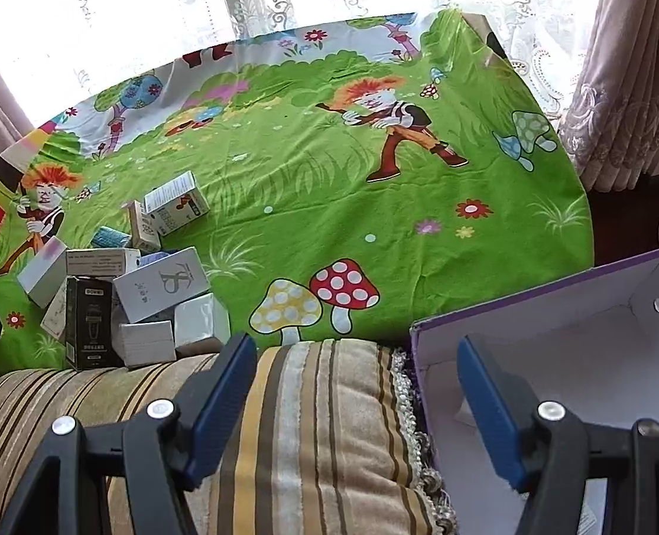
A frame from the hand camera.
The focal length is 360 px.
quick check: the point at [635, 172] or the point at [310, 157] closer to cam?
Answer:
the point at [310, 157]
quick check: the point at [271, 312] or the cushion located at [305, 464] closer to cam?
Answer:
the cushion located at [305, 464]
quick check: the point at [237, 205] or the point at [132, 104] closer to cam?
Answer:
the point at [237, 205]
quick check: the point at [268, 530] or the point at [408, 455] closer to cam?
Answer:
the point at [268, 530]
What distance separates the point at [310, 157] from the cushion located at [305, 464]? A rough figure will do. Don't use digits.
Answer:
thirty-six centimetres
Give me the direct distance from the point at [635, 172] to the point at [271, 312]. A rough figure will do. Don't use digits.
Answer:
one hundred twenty-one centimetres
